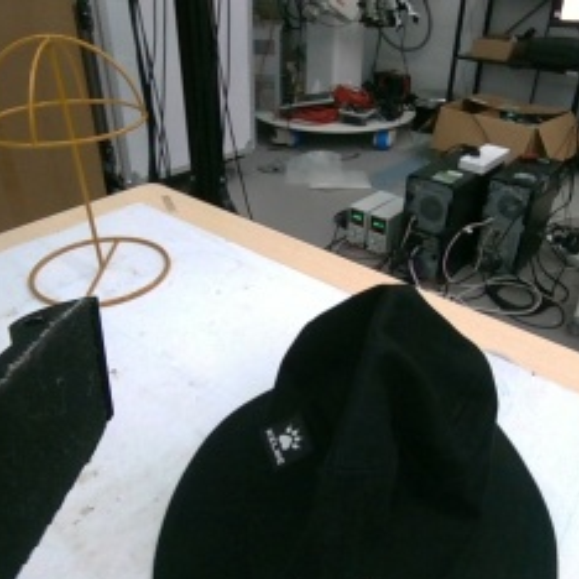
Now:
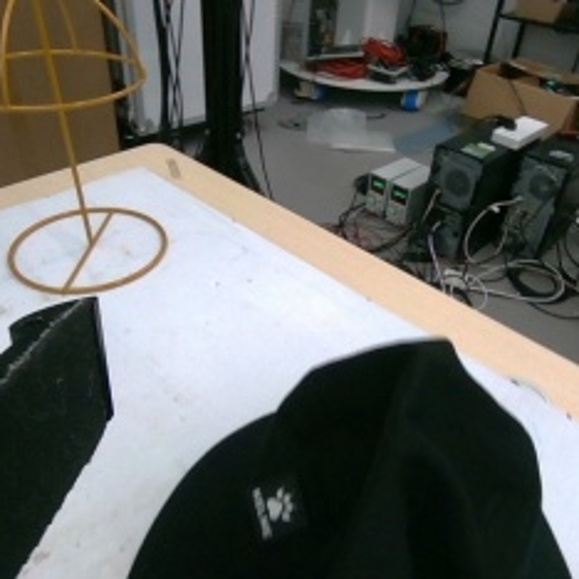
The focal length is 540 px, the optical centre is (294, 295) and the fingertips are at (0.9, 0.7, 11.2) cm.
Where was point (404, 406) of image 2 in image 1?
[379, 321]
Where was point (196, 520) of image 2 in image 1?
[219, 469]
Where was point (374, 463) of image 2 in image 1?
[360, 365]
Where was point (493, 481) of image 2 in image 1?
[458, 387]
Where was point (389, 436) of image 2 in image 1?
[369, 344]
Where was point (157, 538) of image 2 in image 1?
[186, 487]
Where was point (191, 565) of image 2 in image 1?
[218, 501]
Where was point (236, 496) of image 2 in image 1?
[252, 438]
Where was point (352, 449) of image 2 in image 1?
[344, 380]
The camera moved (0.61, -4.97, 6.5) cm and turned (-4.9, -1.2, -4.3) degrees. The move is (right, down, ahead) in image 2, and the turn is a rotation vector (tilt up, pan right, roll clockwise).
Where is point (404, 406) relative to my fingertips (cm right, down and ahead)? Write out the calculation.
In image 1: (379, 321)
Lens distortion: small
Without the rotation = (379, 321) rotated by (4.9, 1.2, 4.3) degrees = (390, 282)
Parallax in y = 282 - 406 = -124 px
Pixels from centre = 282 - 295 = -13 px
Depth = (focal length · move down - pixels from centre · move ahead) / parallax = (540 · (-4.97) - (-13) · 6.5) / (-124) = (-2683.8 - (-84.5)) / (-124) = -2599.3 / (-124) = 21.0 cm
Right of the camera = (x - centre x) · depth / focal length = (404 - 294) · 21.0 / 540 = 4.3 cm
Down from the camera = (y - centre y) · depth / focal length = (406 - 295) · 21.0 / 540 = 4.3 cm
From the fingertips = (right, down, depth) - fingertips = (4.3, 4.3, 21.0) - (0.9, 0.7, 11.2) = (3.4, 3.6, 9.8) cm
Between the fingers? no
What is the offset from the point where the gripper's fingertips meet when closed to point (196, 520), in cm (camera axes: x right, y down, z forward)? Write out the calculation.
In image 1: (219, 469)
Lens distortion: small
Without the rotation = (219, 469) rotated by (4.9, 1.2, 4.3) degrees = (221, 413)
Parallax in y = 413 - 520 = -107 px
Pixels from centre = 413 - 295 = 118 px
Depth = (focal length · move down - pixels from centre · move ahead) / parallax = (540 · (-4.97) - 118 · 6.5) / (-107) = (-2683.8 - 767) / (-107) = -3450.8 / (-107) = 32.3 cm
Right of the camera = (x - centre x) · depth / focal length = (196 - 294) · 32.3 / 540 = -5.9 cm
Down from the camera = (y - centre y) · depth / focal length = (520 - 295) · 32.3 / 540 = 13.5 cm
From the fingertips = (right, down, depth) - fingertips = (-5.9, 13.5, 32.3) - (0.9, 0.7, 11.2) = (-6.8, 12.8, 21.1) cm
Between the fingers? no
